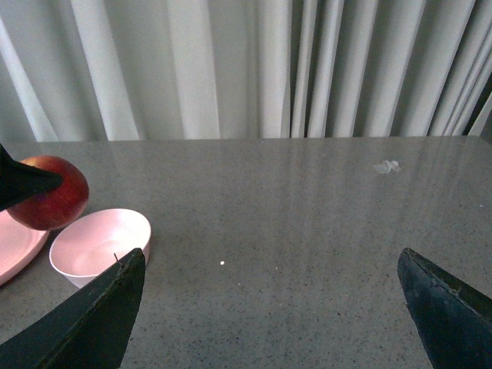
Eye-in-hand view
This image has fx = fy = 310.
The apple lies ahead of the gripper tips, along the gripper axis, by 0.141 m.
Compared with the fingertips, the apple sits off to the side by 0.166 m to the left.
